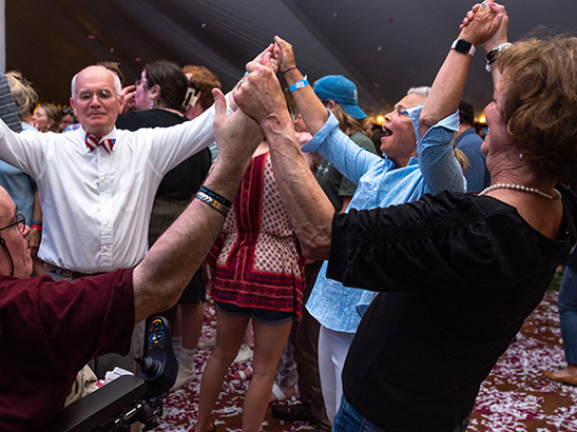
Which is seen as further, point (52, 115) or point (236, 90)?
point (52, 115)

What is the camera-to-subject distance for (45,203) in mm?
1967

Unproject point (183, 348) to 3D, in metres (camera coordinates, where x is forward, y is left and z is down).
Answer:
(3.04, 0.64, 0.80)

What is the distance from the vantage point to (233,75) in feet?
24.9

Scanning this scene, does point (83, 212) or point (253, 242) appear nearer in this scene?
point (83, 212)

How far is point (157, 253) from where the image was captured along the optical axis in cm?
101

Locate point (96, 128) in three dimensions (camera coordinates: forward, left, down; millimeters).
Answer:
(2007, 772, -353)

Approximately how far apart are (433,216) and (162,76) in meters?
2.18

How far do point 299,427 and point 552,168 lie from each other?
2.13 m

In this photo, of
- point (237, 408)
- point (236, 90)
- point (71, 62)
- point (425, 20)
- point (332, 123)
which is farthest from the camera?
point (71, 62)

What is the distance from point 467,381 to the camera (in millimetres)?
1104

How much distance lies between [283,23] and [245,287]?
16.5 feet

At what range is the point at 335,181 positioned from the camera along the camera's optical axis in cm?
273

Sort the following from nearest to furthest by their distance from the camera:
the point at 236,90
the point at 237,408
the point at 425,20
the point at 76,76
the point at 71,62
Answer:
the point at 236,90, the point at 76,76, the point at 237,408, the point at 425,20, the point at 71,62

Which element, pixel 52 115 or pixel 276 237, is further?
pixel 52 115

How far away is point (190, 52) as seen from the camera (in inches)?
290

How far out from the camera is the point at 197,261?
104 centimetres

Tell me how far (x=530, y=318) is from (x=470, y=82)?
255 centimetres

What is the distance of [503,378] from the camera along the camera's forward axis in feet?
11.8

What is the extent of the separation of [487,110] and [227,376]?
2.62 meters

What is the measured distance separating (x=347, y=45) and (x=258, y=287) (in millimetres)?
5180

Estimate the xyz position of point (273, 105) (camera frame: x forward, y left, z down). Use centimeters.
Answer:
(101, 3, -22)

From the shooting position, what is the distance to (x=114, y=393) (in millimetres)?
1192
